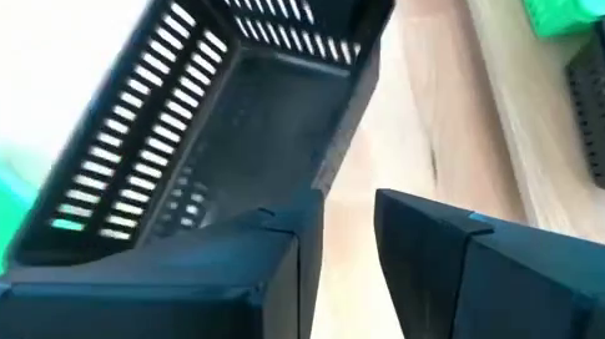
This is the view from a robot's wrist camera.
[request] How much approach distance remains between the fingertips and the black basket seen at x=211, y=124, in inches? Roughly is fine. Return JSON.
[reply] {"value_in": 5}
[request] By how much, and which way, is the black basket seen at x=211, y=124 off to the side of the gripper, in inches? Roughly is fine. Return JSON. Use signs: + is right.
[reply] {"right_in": -3}
